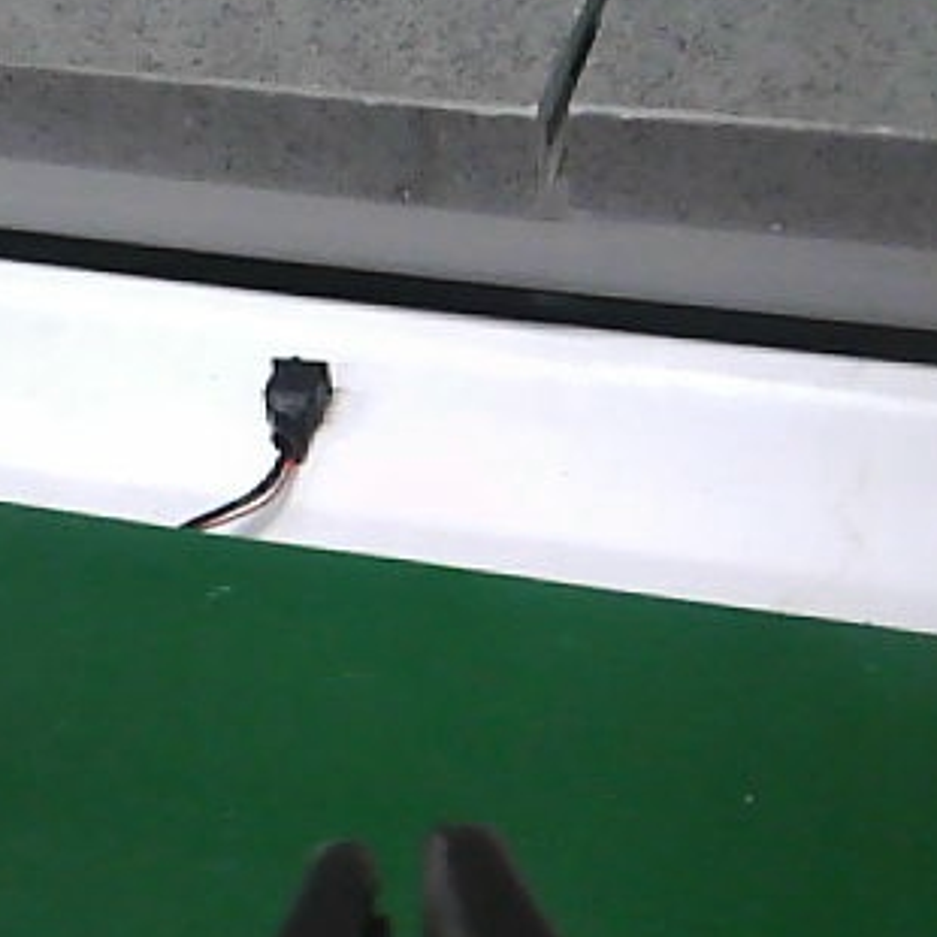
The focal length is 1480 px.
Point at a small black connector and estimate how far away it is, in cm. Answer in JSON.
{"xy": [300, 385], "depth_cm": 50.9}
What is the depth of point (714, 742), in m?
0.340
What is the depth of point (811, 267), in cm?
50.1
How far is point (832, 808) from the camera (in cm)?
32.7
